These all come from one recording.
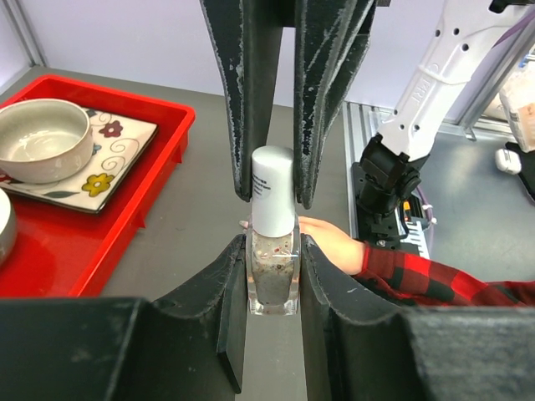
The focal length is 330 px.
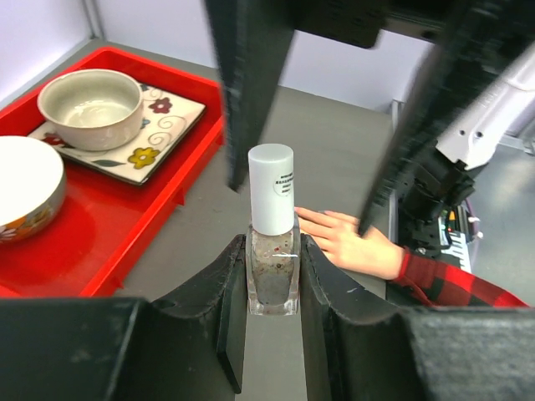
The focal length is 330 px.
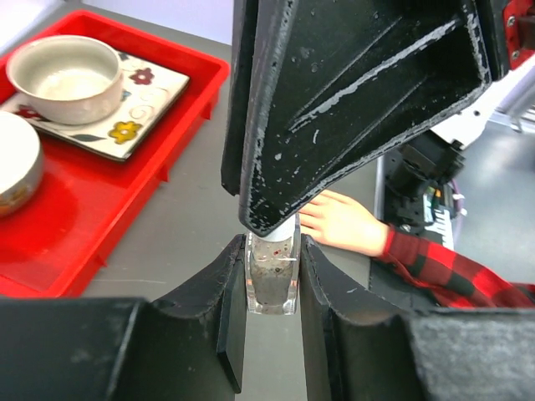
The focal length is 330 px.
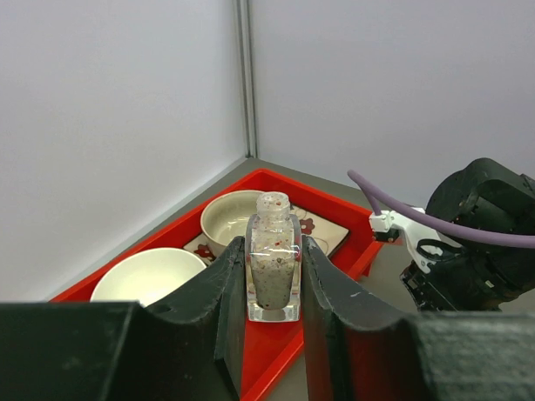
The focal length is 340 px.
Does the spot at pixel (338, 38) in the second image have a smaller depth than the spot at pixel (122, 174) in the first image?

Yes

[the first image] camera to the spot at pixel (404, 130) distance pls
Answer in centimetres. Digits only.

42.3

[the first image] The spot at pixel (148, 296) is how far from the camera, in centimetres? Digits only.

43.0

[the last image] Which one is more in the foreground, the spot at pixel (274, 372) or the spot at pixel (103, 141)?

spot at pixel (274, 372)

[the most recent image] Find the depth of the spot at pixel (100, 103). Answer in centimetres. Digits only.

54.8

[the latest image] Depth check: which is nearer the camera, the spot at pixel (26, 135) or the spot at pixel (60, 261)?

spot at pixel (26, 135)

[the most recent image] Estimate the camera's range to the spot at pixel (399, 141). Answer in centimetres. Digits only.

69.0

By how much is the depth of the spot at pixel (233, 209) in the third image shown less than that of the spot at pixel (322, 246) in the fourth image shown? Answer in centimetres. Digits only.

8.7

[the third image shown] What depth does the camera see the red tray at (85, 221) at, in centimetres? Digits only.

43.4

